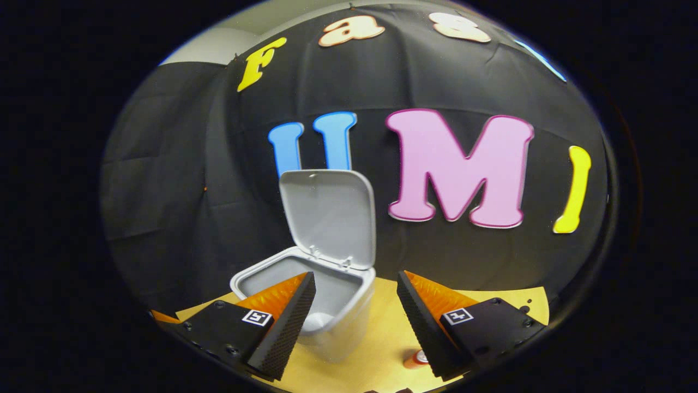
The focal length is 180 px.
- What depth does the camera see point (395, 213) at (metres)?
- Around 0.459 m.
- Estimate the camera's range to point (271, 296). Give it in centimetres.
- Depth: 9.5 cm.
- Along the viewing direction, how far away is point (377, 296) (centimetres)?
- Roughly 51.9 cm from the viewpoint.
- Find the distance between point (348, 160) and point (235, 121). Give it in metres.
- It comes to 0.536 m.
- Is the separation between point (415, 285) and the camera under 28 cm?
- yes
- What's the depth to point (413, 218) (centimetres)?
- Somewhere near 44.0 cm.
